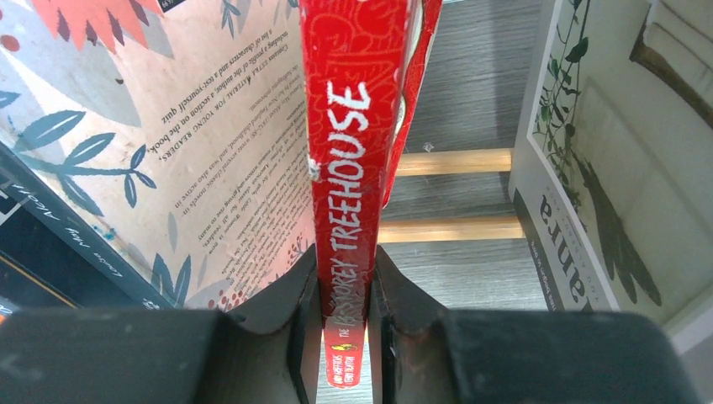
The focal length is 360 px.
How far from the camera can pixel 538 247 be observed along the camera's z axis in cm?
20.9

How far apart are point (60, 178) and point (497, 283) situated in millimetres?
277

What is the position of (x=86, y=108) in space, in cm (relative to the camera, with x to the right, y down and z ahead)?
(-6.4, -2.4, 8.7)

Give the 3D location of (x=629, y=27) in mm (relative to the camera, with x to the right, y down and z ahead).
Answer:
(87, -56, 113)

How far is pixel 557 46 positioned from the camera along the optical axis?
0.157m

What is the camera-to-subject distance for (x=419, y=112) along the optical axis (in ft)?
0.927

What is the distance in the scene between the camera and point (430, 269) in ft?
0.946

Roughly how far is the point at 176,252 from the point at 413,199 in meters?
0.197

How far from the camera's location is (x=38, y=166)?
3.17 inches

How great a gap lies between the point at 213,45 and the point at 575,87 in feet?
0.461

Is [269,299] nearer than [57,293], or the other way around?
[269,299]

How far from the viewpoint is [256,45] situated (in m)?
0.135

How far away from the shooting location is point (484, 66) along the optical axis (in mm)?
275

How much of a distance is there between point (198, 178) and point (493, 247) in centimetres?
23.0

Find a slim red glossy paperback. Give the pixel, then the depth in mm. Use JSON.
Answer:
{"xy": [340, 168], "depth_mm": 69}

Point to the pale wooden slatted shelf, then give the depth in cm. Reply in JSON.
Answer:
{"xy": [455, 162], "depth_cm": 24.2}

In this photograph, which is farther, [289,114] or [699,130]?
[289,114]

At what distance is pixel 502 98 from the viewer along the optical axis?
0.275 metres

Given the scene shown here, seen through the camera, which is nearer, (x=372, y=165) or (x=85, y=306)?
(x=372, y=165)
